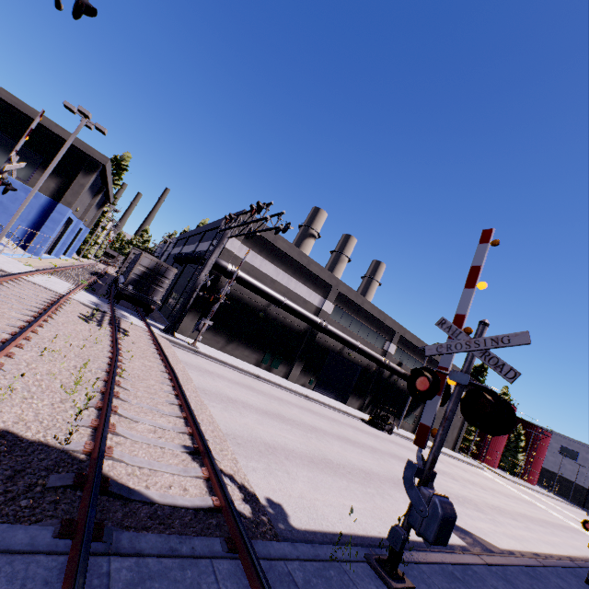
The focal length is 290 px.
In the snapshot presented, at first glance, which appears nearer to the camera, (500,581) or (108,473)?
(108,473)

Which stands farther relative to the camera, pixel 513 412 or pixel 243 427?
pixel 243 427

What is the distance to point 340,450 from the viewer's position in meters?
13.4

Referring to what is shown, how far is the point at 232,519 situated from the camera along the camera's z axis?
4617mm

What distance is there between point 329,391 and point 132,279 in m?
21.3

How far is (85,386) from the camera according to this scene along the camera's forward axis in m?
7.04

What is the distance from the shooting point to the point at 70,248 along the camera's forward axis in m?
41.2

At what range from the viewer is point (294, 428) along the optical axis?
13.2 metres

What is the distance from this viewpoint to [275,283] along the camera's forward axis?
25.9 metres

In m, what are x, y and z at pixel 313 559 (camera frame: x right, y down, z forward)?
(0.31, 4.29, 4.77)

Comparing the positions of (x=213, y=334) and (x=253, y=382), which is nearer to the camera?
(x=253, y=382)

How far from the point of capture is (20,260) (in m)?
19.8

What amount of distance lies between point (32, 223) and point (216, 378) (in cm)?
2378

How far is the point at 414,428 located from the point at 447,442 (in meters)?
8.94

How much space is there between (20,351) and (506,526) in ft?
71.2

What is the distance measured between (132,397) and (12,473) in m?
4.06

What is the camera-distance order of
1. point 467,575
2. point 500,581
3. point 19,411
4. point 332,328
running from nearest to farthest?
point 19,411
point 467,575
point 500,581
point 332,328

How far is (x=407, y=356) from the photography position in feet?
119

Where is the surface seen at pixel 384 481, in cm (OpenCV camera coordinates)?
(367, 766, 1204)

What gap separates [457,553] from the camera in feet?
25.7

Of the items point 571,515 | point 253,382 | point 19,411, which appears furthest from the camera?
point 571,515

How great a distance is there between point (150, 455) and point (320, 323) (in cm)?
2200

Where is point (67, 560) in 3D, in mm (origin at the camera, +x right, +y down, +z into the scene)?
(-2245, 2636, 2914)
